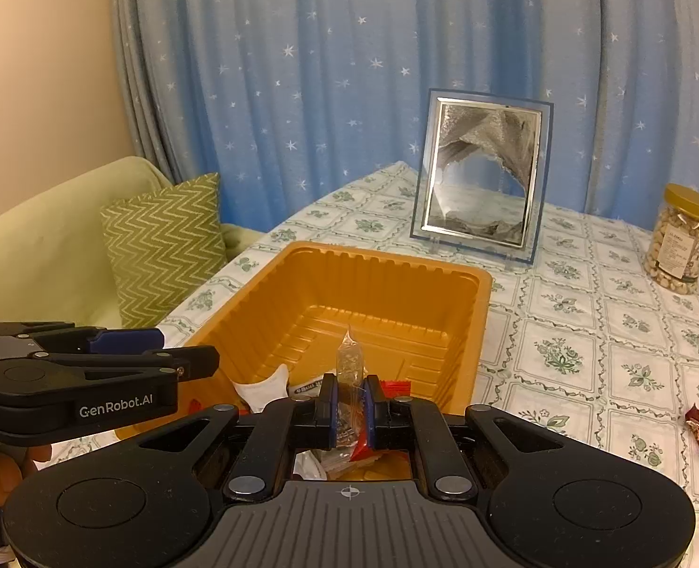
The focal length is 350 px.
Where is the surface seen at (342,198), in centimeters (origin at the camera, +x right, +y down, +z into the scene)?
(-1.4, -16.0, 65.2)

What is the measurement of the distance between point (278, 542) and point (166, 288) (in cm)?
95.7

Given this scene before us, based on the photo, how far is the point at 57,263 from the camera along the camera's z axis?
803mm

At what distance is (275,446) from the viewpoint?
0.068 metres

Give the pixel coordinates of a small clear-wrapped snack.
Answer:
(349, 359)

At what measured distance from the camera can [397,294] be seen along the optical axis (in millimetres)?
349

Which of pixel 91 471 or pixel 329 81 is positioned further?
pixel 329 81

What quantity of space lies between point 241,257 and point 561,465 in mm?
491

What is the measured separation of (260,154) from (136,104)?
61.1 centimetres

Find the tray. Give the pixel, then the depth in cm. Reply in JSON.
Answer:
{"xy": [388, 273], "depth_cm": 34.6}

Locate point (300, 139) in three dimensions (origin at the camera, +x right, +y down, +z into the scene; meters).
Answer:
(-0.129, -0.381, 0.873)

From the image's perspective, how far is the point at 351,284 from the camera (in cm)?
36.6

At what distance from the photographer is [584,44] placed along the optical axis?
41.7 centimetres

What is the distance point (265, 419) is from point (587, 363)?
12.80 inches

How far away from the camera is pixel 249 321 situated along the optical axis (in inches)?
12.24

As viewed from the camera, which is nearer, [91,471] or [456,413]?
[91,471]

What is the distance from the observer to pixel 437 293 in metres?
0.332

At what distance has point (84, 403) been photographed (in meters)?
0.088

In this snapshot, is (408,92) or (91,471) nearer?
(91,471)
